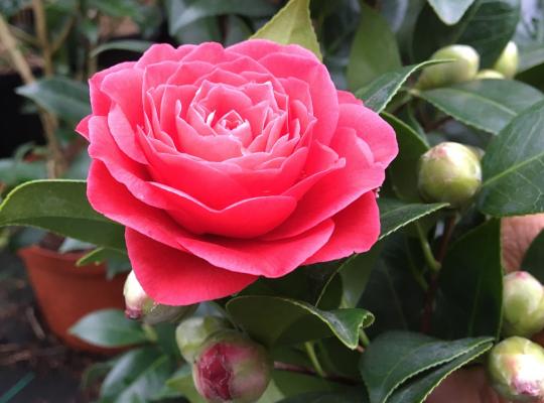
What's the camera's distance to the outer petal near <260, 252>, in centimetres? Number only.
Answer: 31.4
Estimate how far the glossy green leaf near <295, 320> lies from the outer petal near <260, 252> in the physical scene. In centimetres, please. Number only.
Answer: 4.5
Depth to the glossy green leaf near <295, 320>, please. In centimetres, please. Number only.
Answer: 34.9
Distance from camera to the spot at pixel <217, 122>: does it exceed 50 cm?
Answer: Nope
